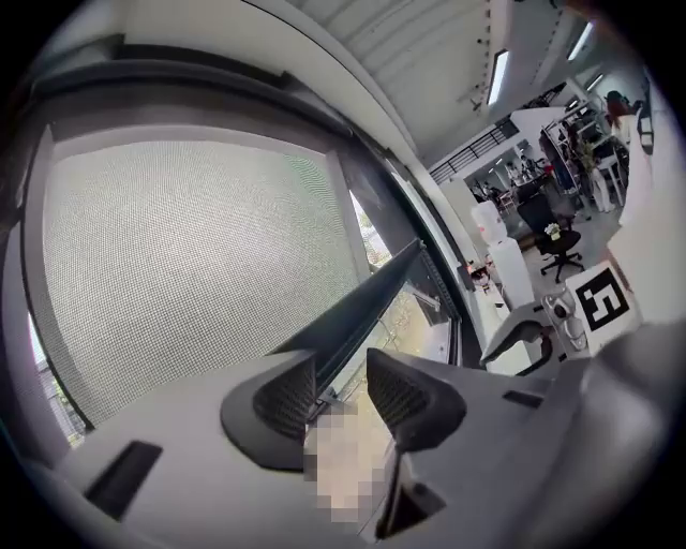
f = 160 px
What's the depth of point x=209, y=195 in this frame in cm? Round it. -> I'd say 25 centimetres.
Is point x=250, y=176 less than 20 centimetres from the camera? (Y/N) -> N
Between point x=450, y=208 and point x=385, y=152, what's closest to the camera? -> Point x=385, y=152, I think.
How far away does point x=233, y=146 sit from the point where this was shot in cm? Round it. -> Maybe 28 centimetres.
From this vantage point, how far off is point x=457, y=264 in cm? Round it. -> Estimated at 179 centimetres.
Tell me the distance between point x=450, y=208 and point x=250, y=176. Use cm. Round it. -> Just about 304 centimetres.
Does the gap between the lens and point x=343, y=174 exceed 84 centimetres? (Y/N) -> N
